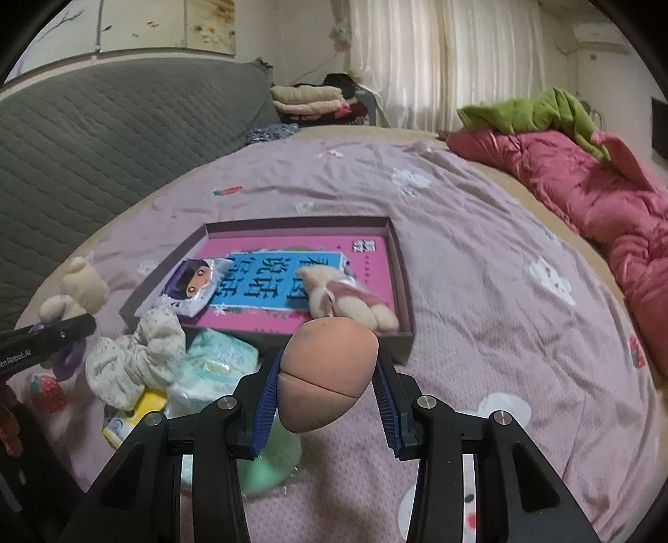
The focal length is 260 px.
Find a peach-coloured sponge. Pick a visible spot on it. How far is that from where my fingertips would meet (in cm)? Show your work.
Where the fingertips would meet: at (331, 357), depth ≈ 12.9 cm
Peach-coloured sponge: at (328, 370), depth ≈ 9.3 cm
Ahead = object depth − fingertip depth = 9.3 − 12.9 = -3.6 cm
Right of the fingertips ≈ -0.2 cm
Down from the fingertips ≈ -0.5 cm
Total distance = √(ahead² + right² + down²) = √((-3.6)² + (-0.2)² + (-0.5)²) = 3.6 cm
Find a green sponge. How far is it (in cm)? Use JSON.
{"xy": [272, 460], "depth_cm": 12.1}
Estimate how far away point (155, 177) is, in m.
0.673
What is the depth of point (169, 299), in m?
0.240
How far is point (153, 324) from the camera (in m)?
0.162
